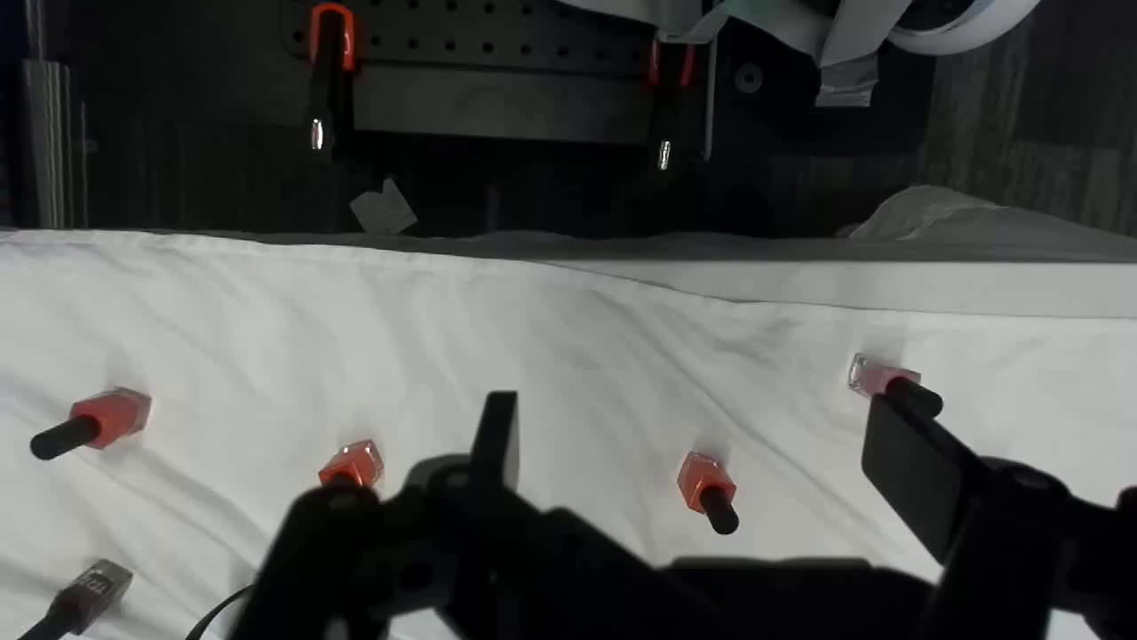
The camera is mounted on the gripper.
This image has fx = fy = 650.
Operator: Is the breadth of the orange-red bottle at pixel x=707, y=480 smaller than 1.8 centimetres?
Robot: No.
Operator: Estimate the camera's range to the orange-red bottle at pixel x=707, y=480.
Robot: The camera is 45.6 centimetres from the orange-red bottle at pixel x=707, y=480.
